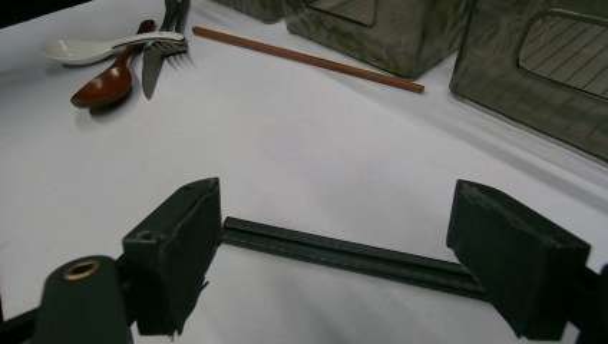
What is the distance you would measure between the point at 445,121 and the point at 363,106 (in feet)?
0.173

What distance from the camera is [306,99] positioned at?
227 mm

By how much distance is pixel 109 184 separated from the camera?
0.196 meters

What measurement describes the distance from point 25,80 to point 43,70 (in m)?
0.020

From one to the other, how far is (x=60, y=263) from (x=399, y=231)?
0.174 metres

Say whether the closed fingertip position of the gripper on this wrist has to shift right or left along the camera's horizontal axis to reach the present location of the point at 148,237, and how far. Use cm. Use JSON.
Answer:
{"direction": "left", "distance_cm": 4.1}

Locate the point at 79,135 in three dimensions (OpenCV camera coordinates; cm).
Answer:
(-17.1, -2.9, 23.5)

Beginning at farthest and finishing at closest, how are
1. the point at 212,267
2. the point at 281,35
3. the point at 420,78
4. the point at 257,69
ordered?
the point at 281,35 → the point at 257,69 → the point at 420,78 → the point at 212,267

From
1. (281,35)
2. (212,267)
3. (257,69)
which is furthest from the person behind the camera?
(281,35)

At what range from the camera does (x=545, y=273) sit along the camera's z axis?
0.063 metres

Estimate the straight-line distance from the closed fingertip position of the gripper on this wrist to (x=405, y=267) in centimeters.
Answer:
5.2

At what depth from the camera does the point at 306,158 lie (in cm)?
18.8

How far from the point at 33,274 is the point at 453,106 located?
0.258 m

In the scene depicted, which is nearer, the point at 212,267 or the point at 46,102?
the point at 212,267

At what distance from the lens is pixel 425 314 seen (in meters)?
0.122

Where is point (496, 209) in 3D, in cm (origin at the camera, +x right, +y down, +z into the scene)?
(4.8, 0.9, 7.6)

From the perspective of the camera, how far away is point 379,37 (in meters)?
0.219

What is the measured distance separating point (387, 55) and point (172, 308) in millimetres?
212

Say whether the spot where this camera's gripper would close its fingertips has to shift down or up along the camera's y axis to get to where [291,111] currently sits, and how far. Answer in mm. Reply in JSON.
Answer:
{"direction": "up", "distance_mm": 52}

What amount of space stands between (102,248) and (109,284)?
130 mm

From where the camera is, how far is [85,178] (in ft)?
0.665

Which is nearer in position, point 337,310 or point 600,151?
point 337,310

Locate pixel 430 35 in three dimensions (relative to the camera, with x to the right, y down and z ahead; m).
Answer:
(0.085, -0.092, 0.206)

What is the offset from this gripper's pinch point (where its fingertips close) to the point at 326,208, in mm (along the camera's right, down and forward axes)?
(3, 10, 50)

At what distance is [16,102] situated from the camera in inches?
11.13

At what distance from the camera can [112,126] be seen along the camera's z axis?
23.7 cm
